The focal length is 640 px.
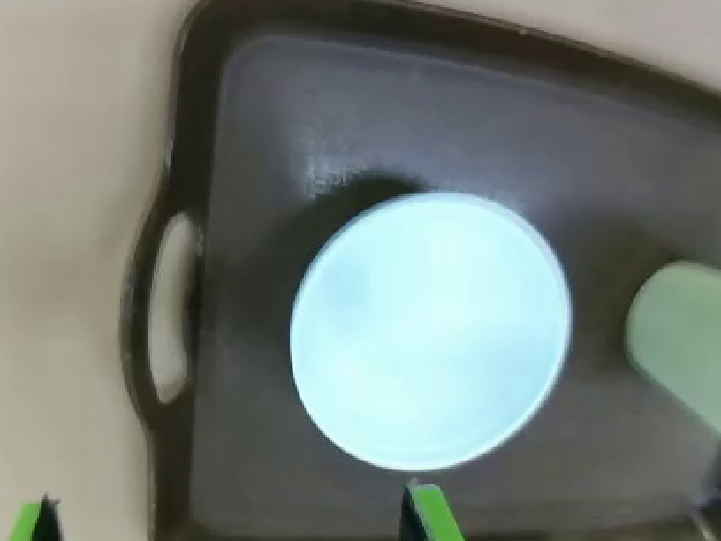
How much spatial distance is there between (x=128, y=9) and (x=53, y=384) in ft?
0.57

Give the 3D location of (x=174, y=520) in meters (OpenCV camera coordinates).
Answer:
(-0.091, 0.124, 0.293)

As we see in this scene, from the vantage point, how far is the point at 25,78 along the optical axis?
243mm

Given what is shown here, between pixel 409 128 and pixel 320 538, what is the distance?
213 mm

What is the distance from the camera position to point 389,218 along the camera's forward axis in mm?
235

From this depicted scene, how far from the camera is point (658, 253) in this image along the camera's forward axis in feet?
1.08

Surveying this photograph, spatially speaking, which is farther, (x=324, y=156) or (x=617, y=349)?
(x=617, y=349)

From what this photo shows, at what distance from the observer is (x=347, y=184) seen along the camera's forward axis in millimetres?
282

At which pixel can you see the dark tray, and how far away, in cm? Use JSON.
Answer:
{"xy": [168, 274], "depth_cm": 26.6}

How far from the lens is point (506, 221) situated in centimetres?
24.4

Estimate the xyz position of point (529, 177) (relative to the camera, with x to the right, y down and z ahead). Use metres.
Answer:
(0.081, -0.045, 0.301)

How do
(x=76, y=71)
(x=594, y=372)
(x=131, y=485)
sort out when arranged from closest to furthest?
1. (x=76, y=71)
2. (x=131, y=485)
3. (x=594, y=372)

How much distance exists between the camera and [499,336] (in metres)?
0.27

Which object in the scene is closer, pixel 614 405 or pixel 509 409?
pixel 509 409

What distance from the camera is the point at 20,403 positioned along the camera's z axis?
10.72 inches

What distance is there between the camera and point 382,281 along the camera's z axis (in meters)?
0.24

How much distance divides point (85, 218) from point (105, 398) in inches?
3.41
